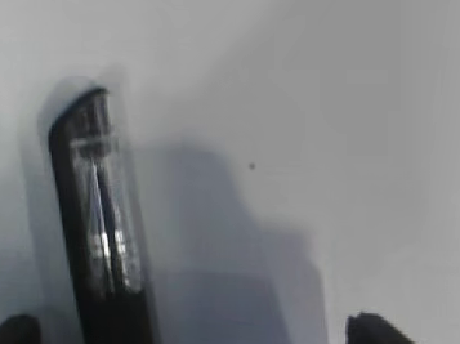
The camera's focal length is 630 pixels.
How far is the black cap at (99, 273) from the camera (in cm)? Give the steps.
Actual size ≈ 1.4 cm
Endpoints: (71, 279), (144, 266)
Size in the image = √((144 − 71)² + (279 − 266)²) = 74 px
Distance from the camera = focal length × actual size ÷ size in the image = 630 × 1.4 ÷ 74 = 11.9 cm
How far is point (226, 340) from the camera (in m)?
0.126
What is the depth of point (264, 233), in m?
0.126
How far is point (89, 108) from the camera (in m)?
0.111
